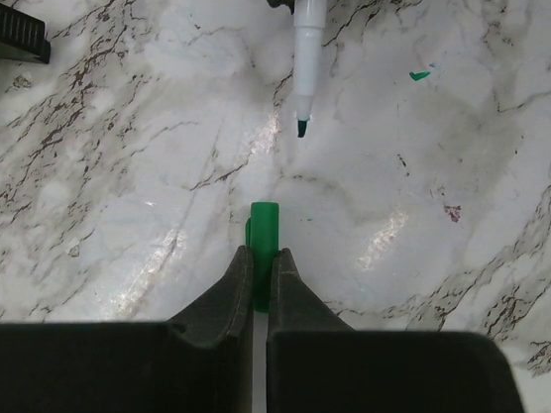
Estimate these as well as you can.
The distance between the camera and the surface at (204, 5) comes out to 0.161 metres.
A straight line from the surface at (387, 109) to the surface at (333, 150) would be 0.030 metres long.
The segment joining the surface at (204, 5) and the surface at (67, 261) has a length of 0.117 metres.
From the surface at (199, 51) to the surface at (81, 169) it is 0.067 metres.
The camera sees the surface at (199, 51) at a depth of 0.160 metres.
From the look of it, the surface at (67, 261) is 0.151 metres from the camera.
The z-distance from the camera to the surface at (333, 150) is 0.161 metres.
